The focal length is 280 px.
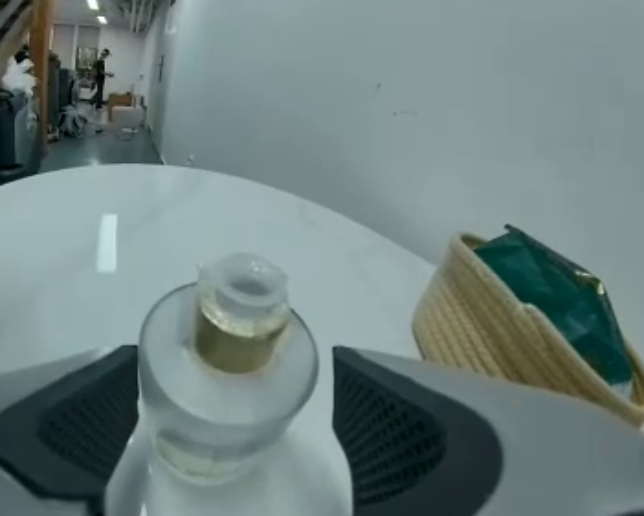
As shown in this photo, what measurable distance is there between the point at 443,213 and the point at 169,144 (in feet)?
7.746

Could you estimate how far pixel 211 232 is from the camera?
284 mm

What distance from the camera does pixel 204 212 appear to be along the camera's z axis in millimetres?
313

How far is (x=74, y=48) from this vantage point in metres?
2.434

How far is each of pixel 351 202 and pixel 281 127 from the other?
33.2cm

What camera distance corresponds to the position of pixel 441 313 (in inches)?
9.43

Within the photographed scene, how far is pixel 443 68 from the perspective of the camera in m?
0.364

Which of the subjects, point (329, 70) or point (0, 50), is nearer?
point (329, 70)

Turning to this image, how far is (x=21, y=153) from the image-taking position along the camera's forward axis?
3.570 feet

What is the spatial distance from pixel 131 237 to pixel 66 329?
12.2 cm

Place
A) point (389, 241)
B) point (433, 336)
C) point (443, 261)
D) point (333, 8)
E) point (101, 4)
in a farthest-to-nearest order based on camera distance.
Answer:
point (101, 4), point (333, 8), point (389, 241), point (443, 261), point (433, 336)

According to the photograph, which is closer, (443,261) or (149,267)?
(149,267)

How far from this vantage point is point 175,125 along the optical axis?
1801 millimetres

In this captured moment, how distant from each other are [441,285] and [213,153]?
1.152 meters

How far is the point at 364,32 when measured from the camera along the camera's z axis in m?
0.453

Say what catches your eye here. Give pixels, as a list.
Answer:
- container (228, 375)

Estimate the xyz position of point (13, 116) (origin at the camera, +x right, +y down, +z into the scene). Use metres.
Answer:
(-1.924, -0.893, 0.903)

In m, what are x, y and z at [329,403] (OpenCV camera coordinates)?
(0.008, 0.090, 0.172)
